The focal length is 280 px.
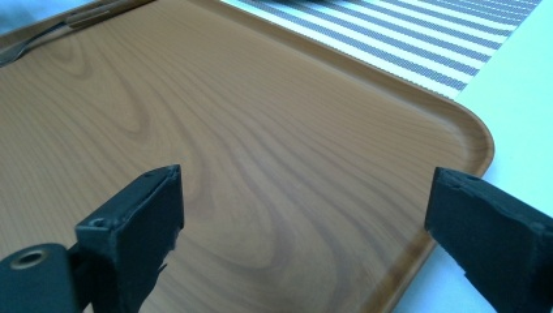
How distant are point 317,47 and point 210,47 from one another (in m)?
0.09

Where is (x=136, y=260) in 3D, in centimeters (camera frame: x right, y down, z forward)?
(-3.2, 2.4, 6.4)

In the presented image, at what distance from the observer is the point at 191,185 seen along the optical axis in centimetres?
15.9

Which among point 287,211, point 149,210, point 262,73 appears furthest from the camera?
point 262,73

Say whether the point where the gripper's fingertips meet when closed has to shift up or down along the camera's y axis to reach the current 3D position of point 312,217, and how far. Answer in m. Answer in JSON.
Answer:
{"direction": "down", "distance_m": 0.024}

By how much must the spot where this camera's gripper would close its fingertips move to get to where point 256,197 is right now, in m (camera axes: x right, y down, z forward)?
(-0.019, 0.015, 0.039)

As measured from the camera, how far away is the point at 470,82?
0.20 meters

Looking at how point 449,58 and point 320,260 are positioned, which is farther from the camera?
point 449,58

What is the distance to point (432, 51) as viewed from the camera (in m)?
0.23

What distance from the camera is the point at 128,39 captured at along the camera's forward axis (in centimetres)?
26.8

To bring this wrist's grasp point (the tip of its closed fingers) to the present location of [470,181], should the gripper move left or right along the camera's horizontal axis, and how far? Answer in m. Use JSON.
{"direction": "right", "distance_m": 0.045}

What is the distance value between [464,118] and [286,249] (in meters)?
0.13

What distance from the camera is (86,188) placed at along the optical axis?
6.40 inches

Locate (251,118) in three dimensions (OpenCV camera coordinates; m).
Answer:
(-0.017, -0.025, 0.189)

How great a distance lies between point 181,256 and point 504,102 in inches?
8.73

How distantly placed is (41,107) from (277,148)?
185 millimetres

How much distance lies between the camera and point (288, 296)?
120 mm

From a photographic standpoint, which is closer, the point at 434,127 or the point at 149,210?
the point at 149,210

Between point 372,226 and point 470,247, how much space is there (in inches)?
2.52

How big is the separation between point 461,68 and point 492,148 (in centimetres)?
9.4

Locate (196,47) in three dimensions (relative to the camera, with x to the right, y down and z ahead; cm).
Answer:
(-7.0, -9.6, 24.9)

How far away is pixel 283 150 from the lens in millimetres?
170

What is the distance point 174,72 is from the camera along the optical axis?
8.98 inches

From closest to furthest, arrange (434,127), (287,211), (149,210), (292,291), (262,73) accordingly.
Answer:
1. (149,210)
2. (292,291)
3. (287,211)
4. (434,127)
5. (262,73)

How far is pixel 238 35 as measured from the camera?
0.26 metres

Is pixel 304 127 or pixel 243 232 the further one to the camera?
pixel 304 127

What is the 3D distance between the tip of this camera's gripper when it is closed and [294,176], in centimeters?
4.6
